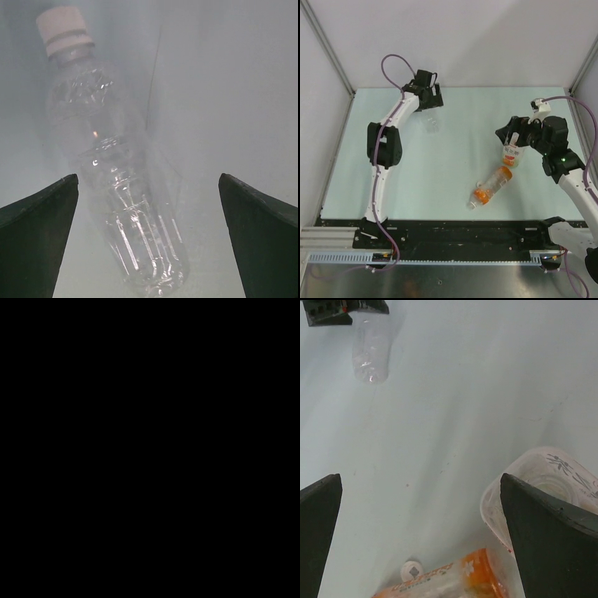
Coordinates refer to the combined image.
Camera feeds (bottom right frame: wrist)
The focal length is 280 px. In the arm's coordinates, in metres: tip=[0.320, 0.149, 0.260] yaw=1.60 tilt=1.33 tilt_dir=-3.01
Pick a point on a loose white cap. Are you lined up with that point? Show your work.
Loose white cap: pixel (412, 570)
Going straight down, the gripper lands at: (495, 531)
Error right in the image ~ -0.117 m
Error up in the image ~ -0.045 m
Image right, in the arm's axes = (cos(yaw), sin(yaw)) = (cos(1.60), sin(1.60)) = (-0.029, 1.000)
Image up, in the arm's axes = (-sin(yaw), cos(yaw)) = (-1.000, -0.029)
Move = error right * image right + error up * image up = -0.117 * (-0.029, 1.000) + (-0.045) * (-1.000, -0.029) = (0.048, -0.116) m
New position = tip + move = (0.320, 0.149) + (0.048, -0.116) = (0.368, 0.033) m
Length of the move = sqrt(0.048**2 + (-0.116)**2) = 0.126 m
Lined up (within 0.02 m)? 0.126 >= 0.02, so no
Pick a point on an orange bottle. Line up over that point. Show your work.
Orange bottle: pixel (440, 596)
Going straight down, the gripper lands at: (495, 531)
Error right in the image ~ -0.057 m
Error up in the image ~ -0.071 m
Image right, in the arm's axes = (cos(yaw), sin(yaw)) = (cos(1.60), sin(1.60)) = (-0.029, 1.000)
Image up, in the arm's axes = (-sin(yaw), cos(yaw)) = (-1.000, -0.029)
Move = error right * image right + error up * image up = -0.057 * (-0.029, 1.000) + (-0.071) * (-1.000, -0.029) = (0.073, -0.055) m
New position = tip + move = (0.320, 0.149) + (0.073, -0.055) = (0.393, 0.094) m
Length of the move = sqrt(0.073**2 + (-0.055)**2) = 0.091 m
Lined up before moving (within 0.02 m)? 0.091 >= 0.02, so no
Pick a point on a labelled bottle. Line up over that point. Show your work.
Labelled bottle: pixel (486, 582)
Going straight down, the gripper lands at: (495, 531)
Error right in the image ~ -0.005 m
Error up in the image ~ -0.057 m
Image right, in the arm's axes = (cos(yaw), sin(yaw)) = (cos(1.60), sin(1.60)) = (-0.029, 1.000)
Image up, in the arm's axes = (-sin(yaw), cos(yaw)) = (-1.000, -0.029)
Move = error right * image right + error up * image up = -0.005 * (-0.029, 1.000) + (-0.057) * (-1.000, -0.029) = (0.057, -0.003) m
New position = tip + move = (0.320, 0.149) + (0.057, -0.003) = (0.377, 0.146) m
Length of the move = sqrt(0.057**2 + (-0.003)**2) = 0.057 m
Lined up before moving (within 0.02 m)? 0.057 >= 0.02, so no
